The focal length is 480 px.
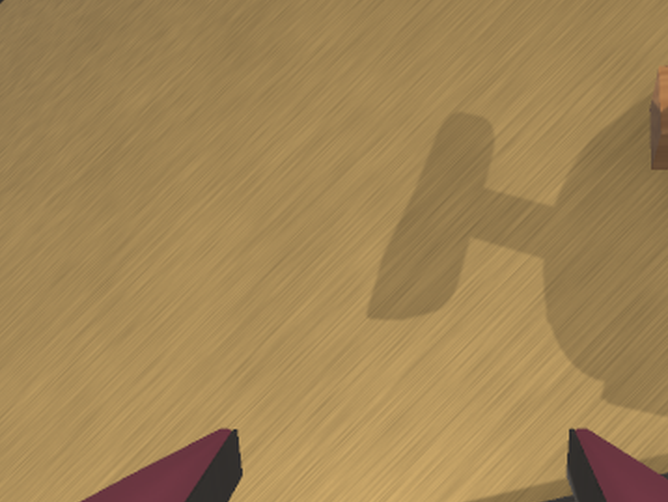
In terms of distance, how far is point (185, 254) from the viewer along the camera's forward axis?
275 mm

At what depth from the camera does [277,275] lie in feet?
0.797

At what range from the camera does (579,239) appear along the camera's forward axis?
0.178m

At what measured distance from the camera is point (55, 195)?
1.119 feet

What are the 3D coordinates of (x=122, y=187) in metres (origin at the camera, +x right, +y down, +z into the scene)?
(-0.119, -0.037, 0.315)

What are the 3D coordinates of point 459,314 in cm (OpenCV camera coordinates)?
(5.3, 2.7, 19.3)

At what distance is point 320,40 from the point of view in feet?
0.926

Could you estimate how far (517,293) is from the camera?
0.184 m

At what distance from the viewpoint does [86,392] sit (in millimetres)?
274

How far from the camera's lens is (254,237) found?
0.843 ft

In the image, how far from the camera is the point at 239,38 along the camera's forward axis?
0.314 meters

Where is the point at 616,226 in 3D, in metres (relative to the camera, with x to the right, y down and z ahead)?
(0.113, -0.010, 0.172)
